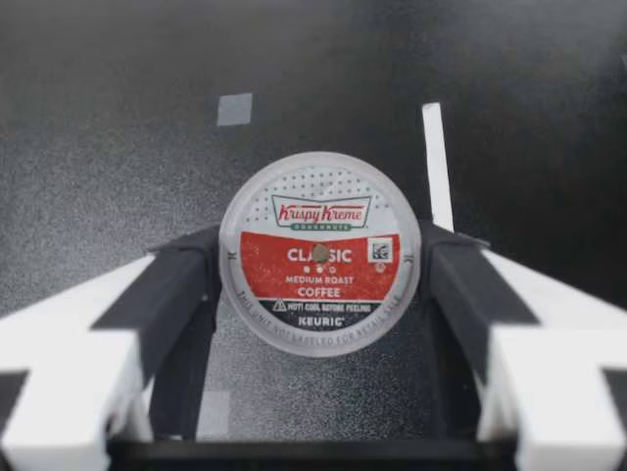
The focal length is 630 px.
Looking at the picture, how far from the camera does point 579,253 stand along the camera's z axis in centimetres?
27.1

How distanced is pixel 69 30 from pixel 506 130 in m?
0.279

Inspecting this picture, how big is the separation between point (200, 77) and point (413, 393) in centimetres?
21.7

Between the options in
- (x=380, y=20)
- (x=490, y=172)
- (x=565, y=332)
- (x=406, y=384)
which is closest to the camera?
(x=565, y=332)

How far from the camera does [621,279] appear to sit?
0.263 meters

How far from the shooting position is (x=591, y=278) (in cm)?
26.5

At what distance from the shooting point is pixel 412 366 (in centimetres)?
25.8

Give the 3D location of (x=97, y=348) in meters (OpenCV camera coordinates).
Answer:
(-0.023, 0.011, 0.068)

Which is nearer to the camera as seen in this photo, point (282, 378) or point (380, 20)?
point (282, 378)

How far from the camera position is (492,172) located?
298mm

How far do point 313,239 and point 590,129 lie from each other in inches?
9.24

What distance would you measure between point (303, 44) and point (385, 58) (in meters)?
0.049

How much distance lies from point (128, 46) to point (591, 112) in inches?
10.48

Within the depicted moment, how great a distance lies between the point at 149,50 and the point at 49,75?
0.210 ft

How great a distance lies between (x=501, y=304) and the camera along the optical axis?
7.6 centimetres

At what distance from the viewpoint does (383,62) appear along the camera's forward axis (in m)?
0.342

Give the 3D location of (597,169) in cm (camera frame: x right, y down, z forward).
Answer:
(13.3, -3.5, 29.0)

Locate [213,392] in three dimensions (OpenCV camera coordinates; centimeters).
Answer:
(-4.2, 6.3, 26.7)

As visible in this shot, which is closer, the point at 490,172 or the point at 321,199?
the point at 321,199

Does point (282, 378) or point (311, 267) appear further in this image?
point (282, 378)

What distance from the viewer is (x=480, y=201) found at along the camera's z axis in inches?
11.46

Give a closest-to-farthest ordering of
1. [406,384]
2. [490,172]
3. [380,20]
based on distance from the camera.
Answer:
[406,384]
[490,172]
[380,20]

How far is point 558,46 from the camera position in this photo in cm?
32.8
